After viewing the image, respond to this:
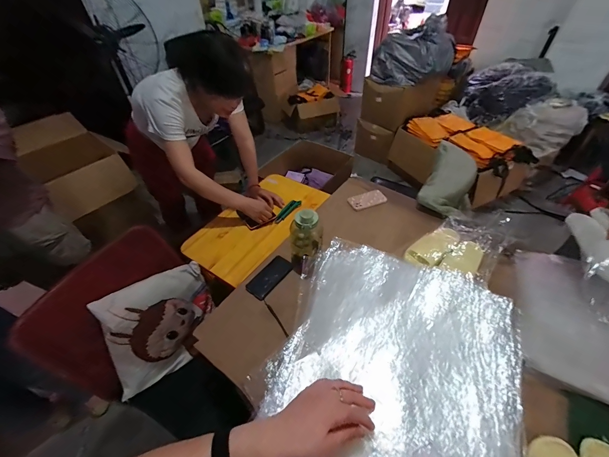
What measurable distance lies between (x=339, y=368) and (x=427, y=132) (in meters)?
2.469

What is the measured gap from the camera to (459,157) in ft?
4.277

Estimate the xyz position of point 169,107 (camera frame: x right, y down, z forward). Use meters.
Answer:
(-0.501, -0.448, 1.026)

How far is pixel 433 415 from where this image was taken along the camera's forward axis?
43.0cm

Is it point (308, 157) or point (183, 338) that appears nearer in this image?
point (183, 338)

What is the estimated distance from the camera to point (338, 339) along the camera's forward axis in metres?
0.513

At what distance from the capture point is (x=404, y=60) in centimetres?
221.9

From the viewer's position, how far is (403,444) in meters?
0.406

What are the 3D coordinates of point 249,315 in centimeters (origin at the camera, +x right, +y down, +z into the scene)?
(-17.4, 27.5, 87.8)

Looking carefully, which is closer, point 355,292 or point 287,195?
point 355,292

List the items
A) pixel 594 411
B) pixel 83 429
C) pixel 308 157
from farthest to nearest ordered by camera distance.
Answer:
pixel 308 157 > pixel 83 429 > pixel 594 411

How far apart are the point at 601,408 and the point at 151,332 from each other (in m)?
1.257

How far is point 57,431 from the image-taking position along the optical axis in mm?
1229

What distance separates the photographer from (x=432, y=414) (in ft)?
1.413

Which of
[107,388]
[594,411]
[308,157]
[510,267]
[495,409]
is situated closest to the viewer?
[495,409]

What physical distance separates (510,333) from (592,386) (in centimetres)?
43.4

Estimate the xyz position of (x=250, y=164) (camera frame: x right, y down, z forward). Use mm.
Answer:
(-257, -302, 1312)

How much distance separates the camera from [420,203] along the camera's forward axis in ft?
3.922

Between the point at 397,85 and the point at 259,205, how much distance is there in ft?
6.380

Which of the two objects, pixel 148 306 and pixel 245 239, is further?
pixel 245 239

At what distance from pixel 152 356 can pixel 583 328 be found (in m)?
1.286

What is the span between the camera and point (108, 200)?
159.1 centimetres

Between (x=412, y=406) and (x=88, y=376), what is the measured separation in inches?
35.95
